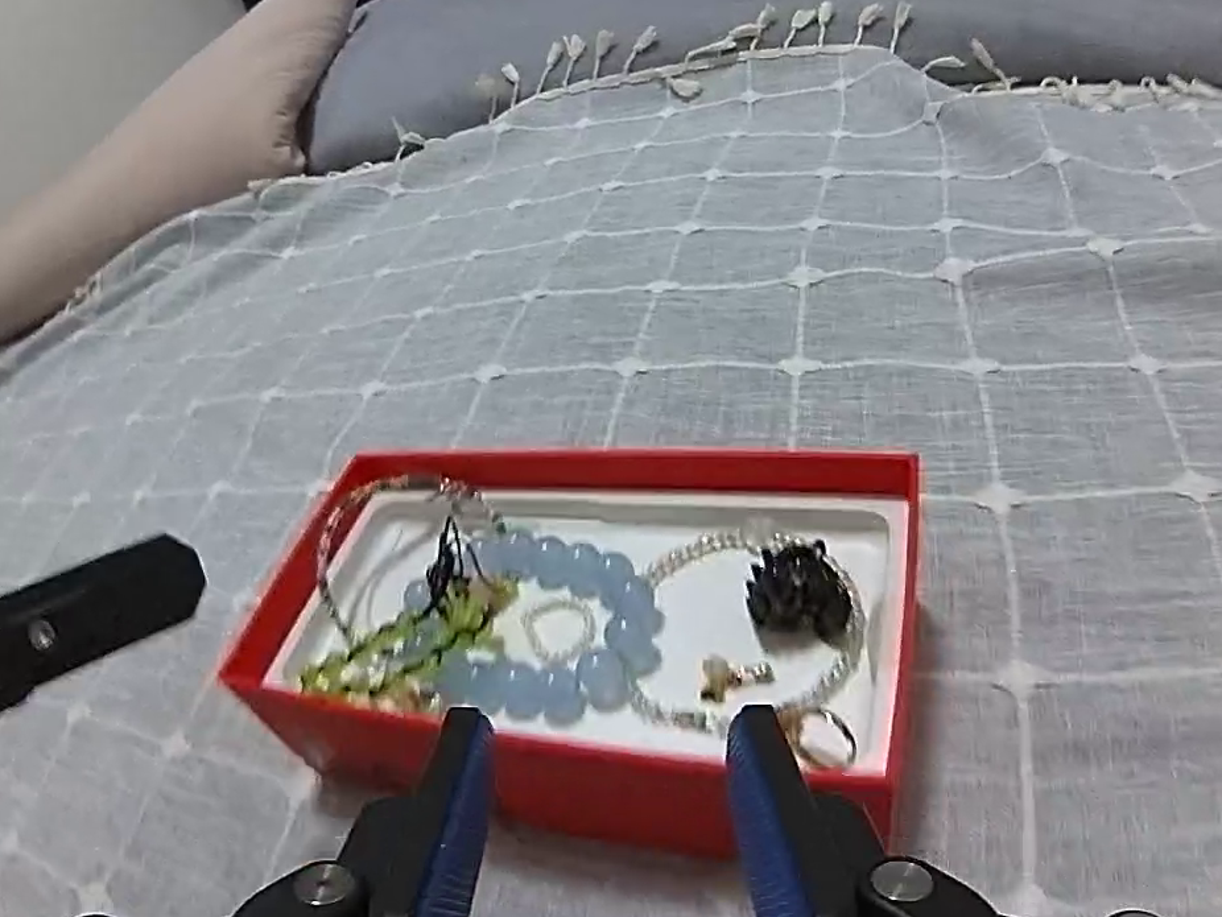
> Which side of the photo is the black charm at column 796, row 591 on, right or left?
right
> Of left or right, which half of the picture contains the black charm?
right
> Of the two upright gridlines in a rule-of-thirds overlay, which one, right or left, is more distant from the beige pillow at column 210, row 132?
right
> With x growing to the right, is centre_x minus the beige pillow at column 210, row 132's x greater than zero?
yes
